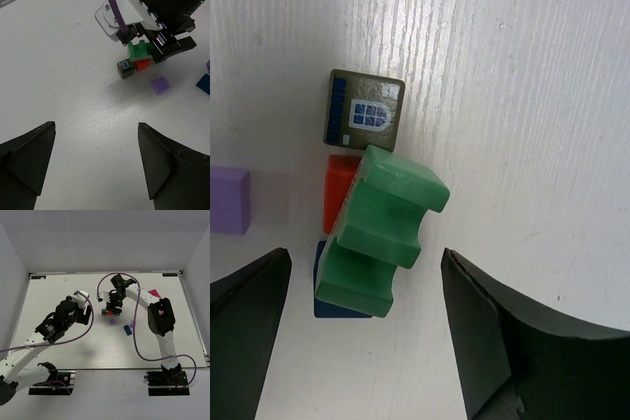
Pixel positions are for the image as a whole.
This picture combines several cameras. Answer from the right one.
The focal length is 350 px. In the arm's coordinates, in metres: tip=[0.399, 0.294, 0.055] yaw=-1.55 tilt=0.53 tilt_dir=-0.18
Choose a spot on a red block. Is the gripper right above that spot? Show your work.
Red block: at (338, 191)
Where the gripper would land: (364, 257)
Offset right in the image ≈ -0.011 m
Offset up in the image ≈ 0.025 m
Image right, in the arm's axes = (cos(yaw), sin(yaw)) = (cos(-1.55), sin(-1.55)) = (0.021, -1.000)
Image up, in the arm's axes = (-sin(yaw), cos(yaw)) = (1.000, 0.021)
Move = offset right * image right + offset up * image up = -0.011 * (0.021, -1.000) + 0.025 * (1.000, 0.021) = (0.025, 0.012) m
Target = tip + move = (0.399, 0.294) + (0.025, 0.012) = (0.424, 0.306) m
Length of the move = sqrt(0.025^2 + 0.012^2) = 0.028 m
Lined up (within 0.02 m)? 0.028 >= 0.02, so no
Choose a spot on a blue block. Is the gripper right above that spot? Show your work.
Blue block: at (323, 311)
Where the gripper would land: (364, 257)
Offset right in the image ≈ -0.020 m
Offset up in the image ≈ -0.037 m
Image right, in the arm's axes = (cos(yaw), sin(yaw)) = (cos(-1.55), sin(-1.55)) = (0.021, -1.000)
Image up, in the arm's axes = (-sin(yaw), cos(yaw)) = (1.000, 0.021)
Move = offset right * image right + offset up * image up = -0.020 * (0.021, -1.000) + (-0.037) * (1.000, 0.021) = (-0.037, 0.019) m
Target = tip + move = (0.399, 0.294) + (-0.037, 0.019) = (0.362, 0.313) m
Length of the move = sqrt((-0.037)^2 + 0.019^2) = 0.042 m
Lined up (within 0.02 m)? 0.042 >= 0.02, so no
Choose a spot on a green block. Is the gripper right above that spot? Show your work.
Green block: at (384, 226)
Where the gripper would land: (364, 257)
Offset right in the image ≈ 0.005 m
Offset up in the image ≈ 0.020 m
Image right, in the arm's axes = (cos(yaw), sin(yaw)) = (cos(-1.55), sin(-1.55)) = (0.021, -1.000)
Image up, in the arm's axes = (-sin(yaw), cos(yaw)) = (1.000, 0.021)
Move = offset right * image right + offset up * image up = 0.005 * (0.021, -1.000) + 0.020 * (1.000, 0.021) = (0.020, -0.005) m
Target = tip + move = (0.399, 0.294) + (0.020, -0.005) = (0.419, 0.289) m
Length of the move = sqrt(0.020^2 + (-0.005)^2) = 0.021 m
Lined up (within 0.02 m)? 0.021 >= 0.02, so no
